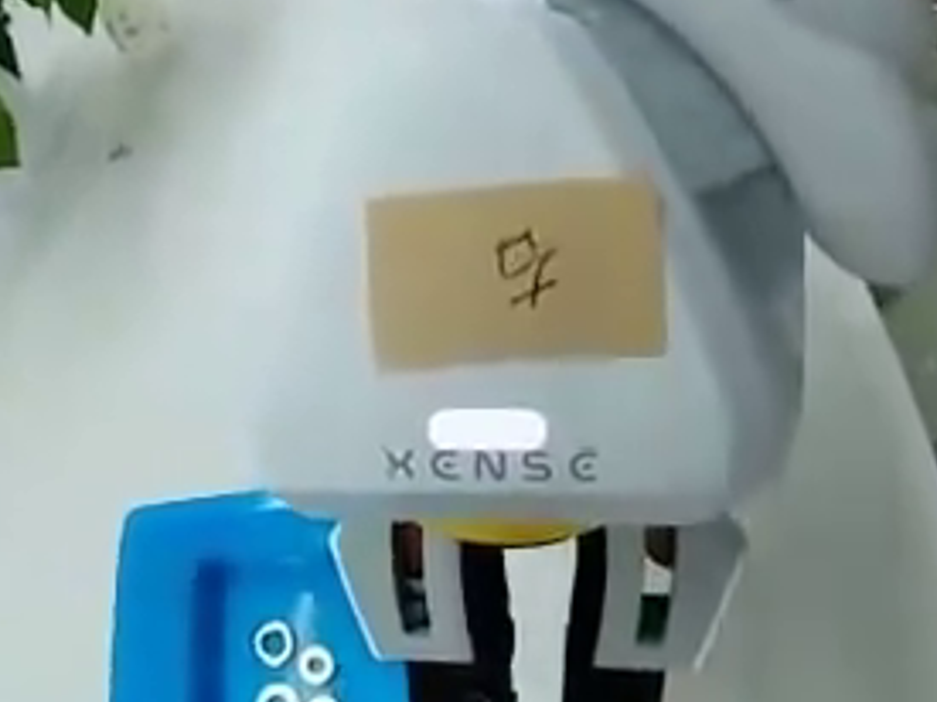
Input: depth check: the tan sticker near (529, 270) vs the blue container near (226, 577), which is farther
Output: The blue container
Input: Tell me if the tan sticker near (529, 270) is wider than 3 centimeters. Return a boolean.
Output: False
